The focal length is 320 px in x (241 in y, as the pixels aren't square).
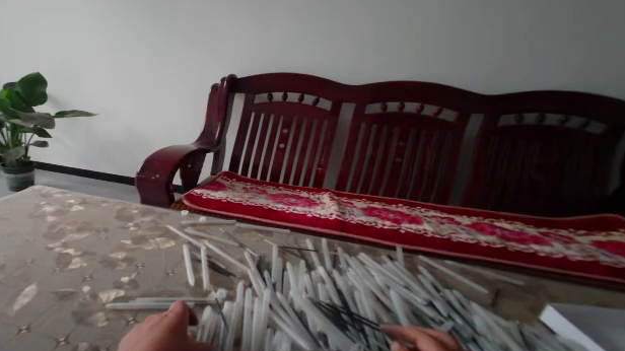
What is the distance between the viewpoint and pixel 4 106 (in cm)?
124.9

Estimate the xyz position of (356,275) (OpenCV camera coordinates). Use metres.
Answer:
(0.066, 0.223, 0.595)

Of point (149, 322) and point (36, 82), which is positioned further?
point (36, 82)

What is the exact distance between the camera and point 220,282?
0.516 m

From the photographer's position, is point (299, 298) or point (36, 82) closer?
point (299, 298)

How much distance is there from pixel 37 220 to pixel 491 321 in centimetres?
81.2

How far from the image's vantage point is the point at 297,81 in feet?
4.527

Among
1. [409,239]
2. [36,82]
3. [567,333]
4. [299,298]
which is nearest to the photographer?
[299,298]

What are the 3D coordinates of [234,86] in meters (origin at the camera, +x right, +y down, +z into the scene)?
(-0.353, -0.535, 1.376)

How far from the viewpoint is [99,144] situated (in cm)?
163.7

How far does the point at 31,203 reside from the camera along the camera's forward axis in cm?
62.4

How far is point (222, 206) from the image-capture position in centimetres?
102.1

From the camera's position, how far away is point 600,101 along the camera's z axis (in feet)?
4.777

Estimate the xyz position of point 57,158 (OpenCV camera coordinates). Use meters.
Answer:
(-1.486, -0.123, 1.580)

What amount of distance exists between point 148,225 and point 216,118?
941 millimetres

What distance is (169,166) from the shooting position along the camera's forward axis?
0.982 metres

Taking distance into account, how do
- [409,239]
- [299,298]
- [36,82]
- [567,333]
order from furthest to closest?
1. [36,82]
2. [409,239]
3. [567,333]
4. [299,298]

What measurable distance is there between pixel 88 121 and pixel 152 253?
1522 millimetres

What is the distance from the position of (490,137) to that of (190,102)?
1411 mm

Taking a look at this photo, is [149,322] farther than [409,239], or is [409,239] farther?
[409,239]

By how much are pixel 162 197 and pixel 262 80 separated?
0.817 meters

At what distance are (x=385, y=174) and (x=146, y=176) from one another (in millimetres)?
1005

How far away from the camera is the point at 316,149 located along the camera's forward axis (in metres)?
1.485
